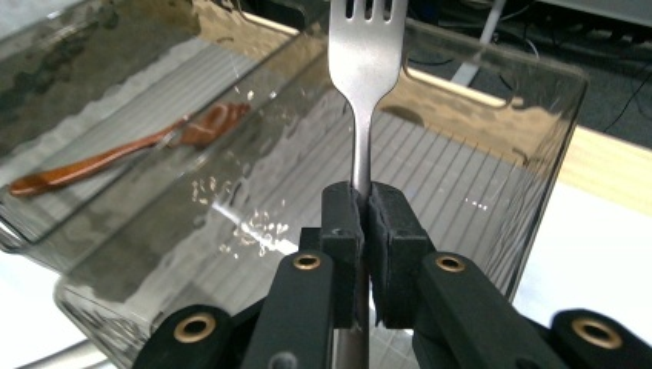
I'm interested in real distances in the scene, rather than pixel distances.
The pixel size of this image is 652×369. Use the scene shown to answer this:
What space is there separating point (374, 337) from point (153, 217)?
13.5cm

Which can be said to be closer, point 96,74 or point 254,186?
point 254,186

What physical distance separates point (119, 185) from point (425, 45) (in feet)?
0.713

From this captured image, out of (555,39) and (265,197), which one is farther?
(555,39)

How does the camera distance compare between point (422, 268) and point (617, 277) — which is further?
point (617, 277)

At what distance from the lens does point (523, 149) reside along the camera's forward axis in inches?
9.78

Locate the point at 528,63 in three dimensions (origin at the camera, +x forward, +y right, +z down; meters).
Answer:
(0.215, 0.131, -0.078)

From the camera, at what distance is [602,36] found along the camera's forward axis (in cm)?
158.7

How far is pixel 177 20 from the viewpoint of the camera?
1.117 ft

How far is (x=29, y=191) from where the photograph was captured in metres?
0.244

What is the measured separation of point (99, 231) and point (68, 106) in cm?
16.8

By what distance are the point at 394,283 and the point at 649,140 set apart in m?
1.661

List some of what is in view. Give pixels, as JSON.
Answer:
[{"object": "fork", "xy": [366, 69]}]

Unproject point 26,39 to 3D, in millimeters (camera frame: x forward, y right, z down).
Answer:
(250, -225, -109)

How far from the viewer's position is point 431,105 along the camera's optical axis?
0.276 m

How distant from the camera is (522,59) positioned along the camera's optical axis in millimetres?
215

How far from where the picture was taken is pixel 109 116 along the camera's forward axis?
30.1 cm

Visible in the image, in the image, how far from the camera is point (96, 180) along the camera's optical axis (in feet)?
0.845
